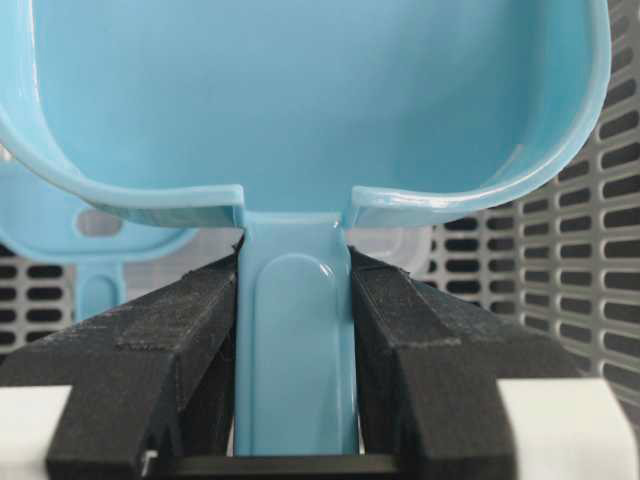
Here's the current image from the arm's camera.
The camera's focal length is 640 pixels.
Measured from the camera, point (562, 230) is 0.356 m away.
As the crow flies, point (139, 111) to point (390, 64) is 0.071 m.
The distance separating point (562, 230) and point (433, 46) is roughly 0.214 m.
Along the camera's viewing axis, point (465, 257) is 0.406 m out.
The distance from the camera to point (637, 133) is 0.302 m.
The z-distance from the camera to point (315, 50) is 0.177 m.
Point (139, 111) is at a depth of 0.175 m.
